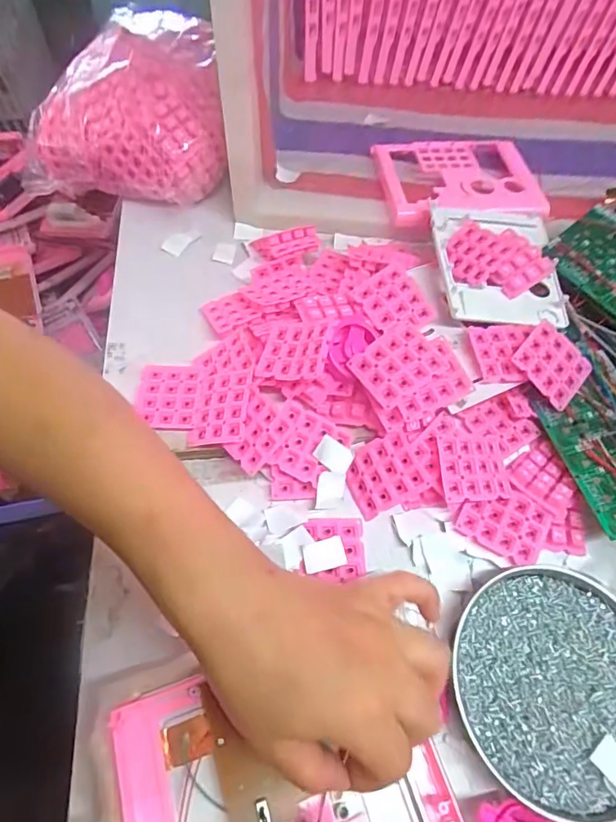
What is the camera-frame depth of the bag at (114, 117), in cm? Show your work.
Edge pixels: (29, 123), (223, 123)
Physical span across the view ~ 21.2 cm
Apparent span = 223 - 29 = 194 px
Focal length ~ 480 px
Depth = focal length * physical span / apparent span = 480 * 21.2 / 194 = 52.5 cm
